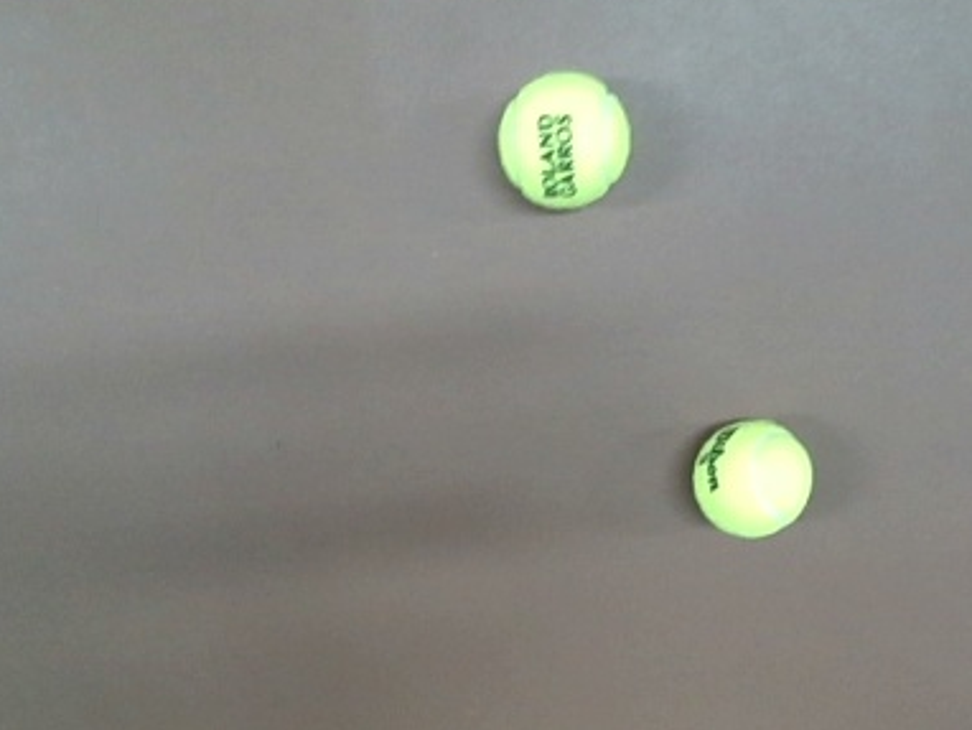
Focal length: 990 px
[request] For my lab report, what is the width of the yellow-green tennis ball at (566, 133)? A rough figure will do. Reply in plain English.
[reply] I'd put it at 7 cm.
